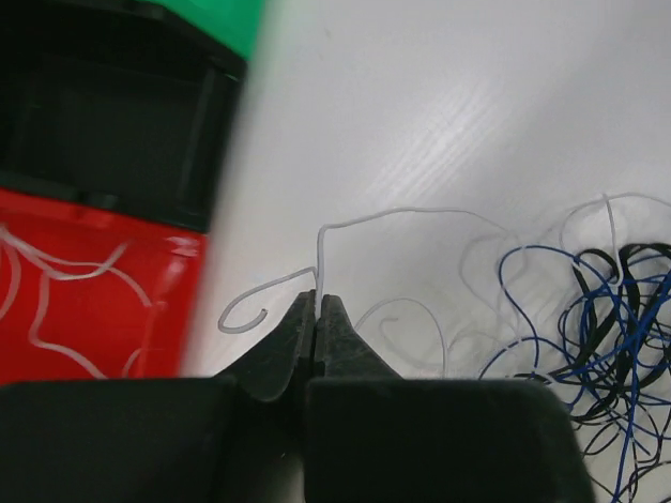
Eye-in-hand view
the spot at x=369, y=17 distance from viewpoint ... 12 in.
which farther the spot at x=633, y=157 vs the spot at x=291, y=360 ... The spot at x=633, y=157.
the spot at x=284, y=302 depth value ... 12 in.
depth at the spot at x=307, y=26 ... 12 in.
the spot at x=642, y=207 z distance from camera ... 12 in.
